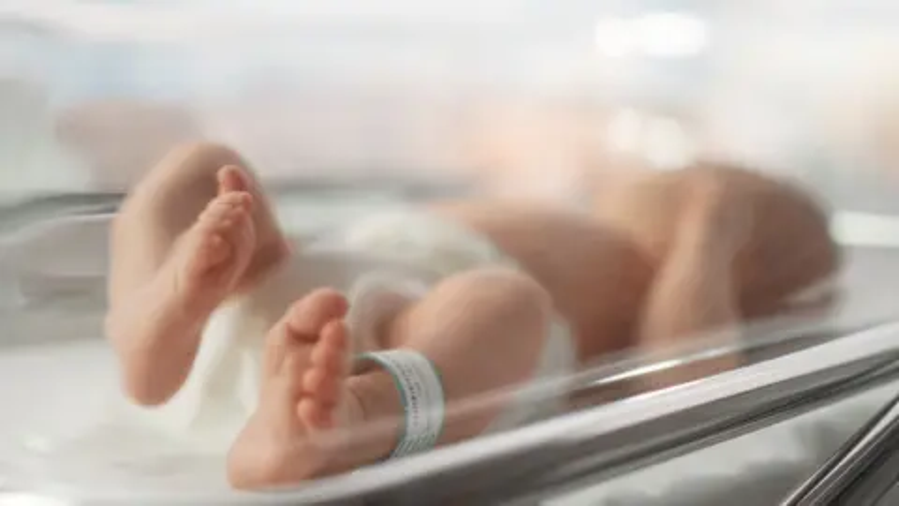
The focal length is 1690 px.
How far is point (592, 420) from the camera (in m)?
0.670
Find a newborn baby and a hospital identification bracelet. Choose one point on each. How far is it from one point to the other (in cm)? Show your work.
Newborn baby: pixel (427, 302), depth ~ 70.6 cm
Hospital identification bracelet: pixel (414, 398), depth ~ 65.0 cm
Gap across the image ~ 3.5 cm
Depth gap = 70.6 - 65.0 = 5.6 cm
Distance = sqrt(gap across the image**2 + depth gap**2) = sqrt(3.5**2 + 5.6**2) = 6.6 cm
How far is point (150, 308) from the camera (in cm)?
66.2
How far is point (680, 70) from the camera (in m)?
1.006
